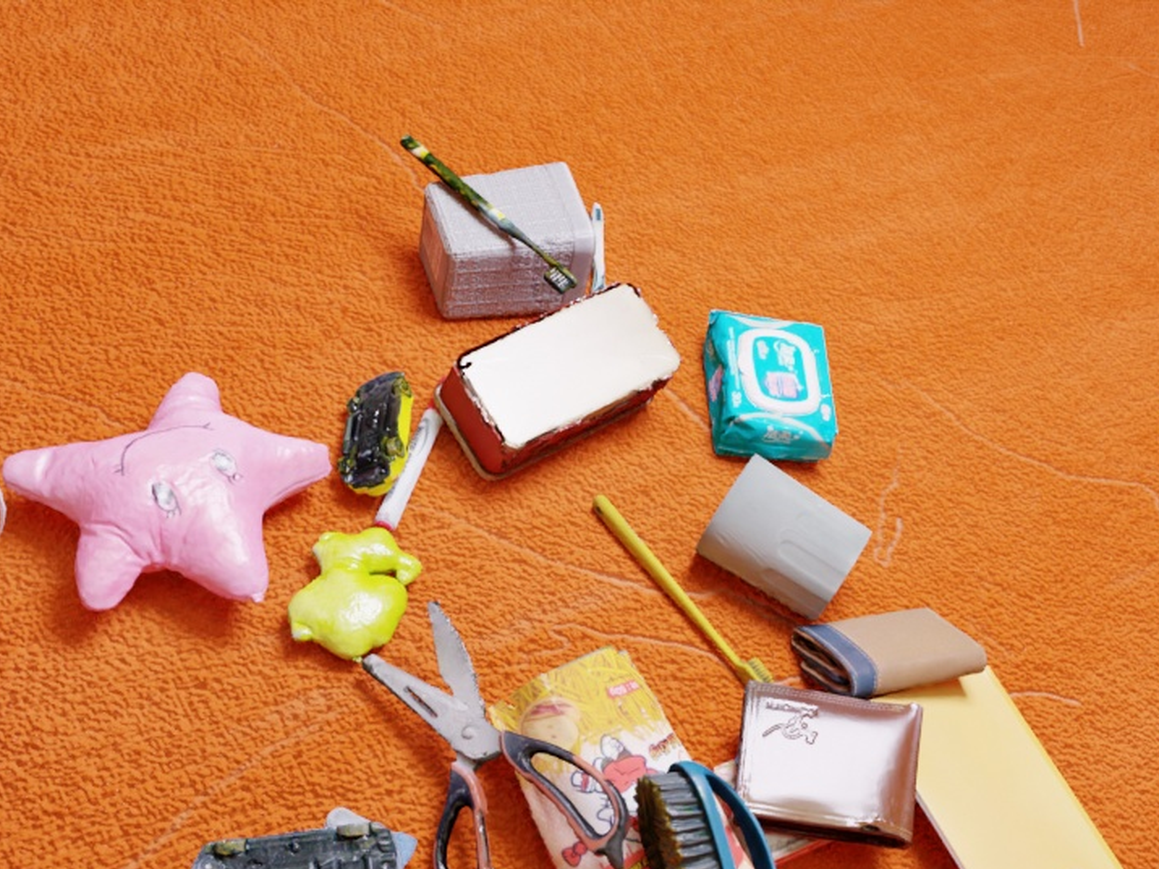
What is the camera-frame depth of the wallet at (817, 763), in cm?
97.8
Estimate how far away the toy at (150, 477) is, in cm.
96.8
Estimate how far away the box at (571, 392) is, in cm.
109.2
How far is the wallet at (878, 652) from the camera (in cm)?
106.4
